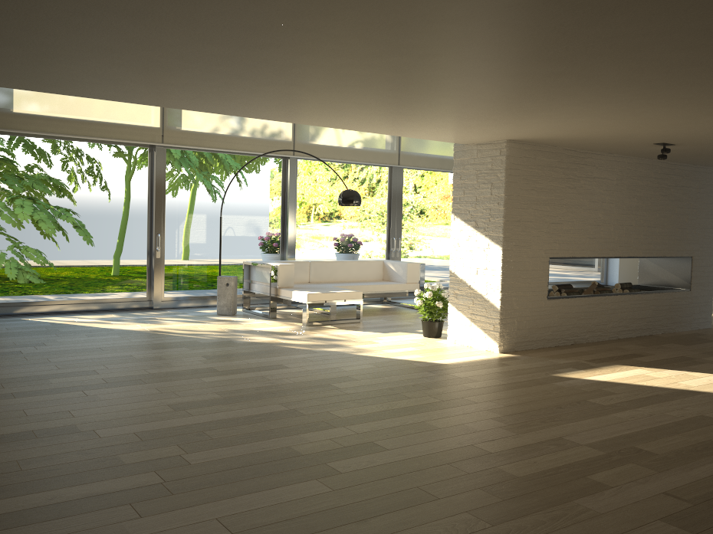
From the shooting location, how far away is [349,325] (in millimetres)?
7780

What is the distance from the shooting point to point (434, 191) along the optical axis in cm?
1110

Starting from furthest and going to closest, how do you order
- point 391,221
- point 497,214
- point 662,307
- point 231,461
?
1. point 391,221
2. point 662,307
3. point 497,214
4. point 231,461

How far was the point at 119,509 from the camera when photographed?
2.66 m

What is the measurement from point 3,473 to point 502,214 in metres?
4.55

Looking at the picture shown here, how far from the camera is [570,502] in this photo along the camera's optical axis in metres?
2.88

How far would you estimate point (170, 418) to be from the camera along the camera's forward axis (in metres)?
3.90

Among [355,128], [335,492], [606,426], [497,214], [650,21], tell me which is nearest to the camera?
[650,21]

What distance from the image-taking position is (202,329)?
7.14 m

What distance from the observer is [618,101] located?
425 centimetres

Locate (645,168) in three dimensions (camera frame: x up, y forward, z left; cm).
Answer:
(107, 742, -314)

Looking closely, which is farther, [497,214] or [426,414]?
[497,214]

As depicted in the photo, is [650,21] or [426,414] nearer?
[650,21]

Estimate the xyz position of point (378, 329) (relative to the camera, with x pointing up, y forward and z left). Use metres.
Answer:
(-0.69, 7.50, -0.24)

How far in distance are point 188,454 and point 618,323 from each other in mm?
5396

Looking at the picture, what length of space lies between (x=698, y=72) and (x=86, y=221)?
22.6 feet

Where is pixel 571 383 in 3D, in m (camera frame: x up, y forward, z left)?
(-0.87, 5.12, -1.61)

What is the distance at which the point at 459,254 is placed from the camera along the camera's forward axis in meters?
6.67

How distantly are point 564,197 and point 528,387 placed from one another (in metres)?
2.44

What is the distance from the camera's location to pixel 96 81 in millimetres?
4012

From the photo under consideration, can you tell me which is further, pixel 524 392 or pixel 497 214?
pixel 497 214

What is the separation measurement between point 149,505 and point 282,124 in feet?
23.8

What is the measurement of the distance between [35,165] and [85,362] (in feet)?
11.4
